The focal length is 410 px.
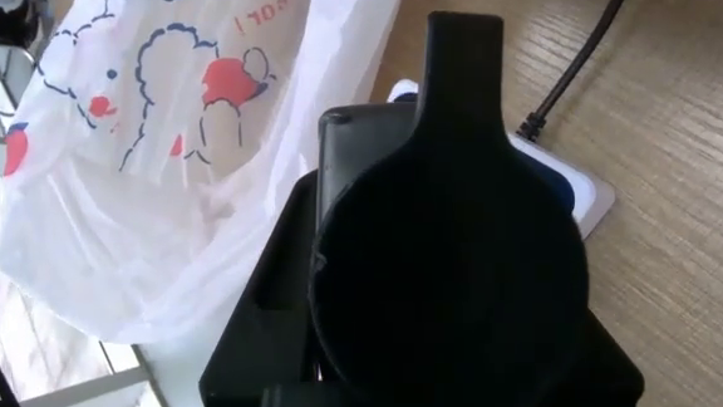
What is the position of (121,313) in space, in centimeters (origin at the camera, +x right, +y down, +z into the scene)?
(-12.8, 5.9, 21.4)

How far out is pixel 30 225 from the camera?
19.9 centimetres

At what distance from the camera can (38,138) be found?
0.193 metres

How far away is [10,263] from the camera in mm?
199

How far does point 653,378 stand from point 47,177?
30.2cm

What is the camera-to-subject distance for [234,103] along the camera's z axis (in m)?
0.301

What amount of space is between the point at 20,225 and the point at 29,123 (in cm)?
5.0

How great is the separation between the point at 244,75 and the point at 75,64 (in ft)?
0.380

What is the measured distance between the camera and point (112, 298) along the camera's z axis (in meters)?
0.216

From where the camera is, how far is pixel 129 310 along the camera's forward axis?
215 millimetres

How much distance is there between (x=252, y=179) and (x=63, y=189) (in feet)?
0.391

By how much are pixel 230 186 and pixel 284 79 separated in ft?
0.290

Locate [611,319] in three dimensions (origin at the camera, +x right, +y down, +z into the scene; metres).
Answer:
(0.118, 0.055, 0.194)

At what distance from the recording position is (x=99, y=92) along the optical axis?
20.3 cm

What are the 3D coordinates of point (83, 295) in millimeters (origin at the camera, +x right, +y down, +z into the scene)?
(-147, 49, 212)

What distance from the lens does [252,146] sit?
12.14 inches

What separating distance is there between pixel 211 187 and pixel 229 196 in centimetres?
1.6

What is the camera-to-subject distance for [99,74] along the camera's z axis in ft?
0.661
